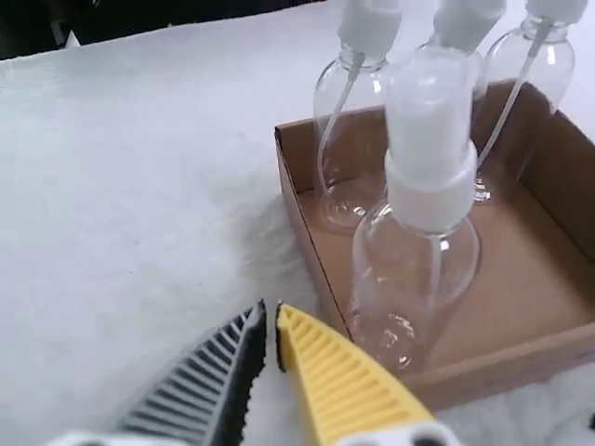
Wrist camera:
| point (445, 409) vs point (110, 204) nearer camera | point (445, 409) |
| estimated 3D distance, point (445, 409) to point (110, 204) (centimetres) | 22 |
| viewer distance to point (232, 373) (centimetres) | 9 |
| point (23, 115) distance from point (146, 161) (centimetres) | 12 |
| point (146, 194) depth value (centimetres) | 27 |
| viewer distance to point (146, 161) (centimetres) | 29 |
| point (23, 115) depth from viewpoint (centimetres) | 32 |
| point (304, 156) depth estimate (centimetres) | 24 |
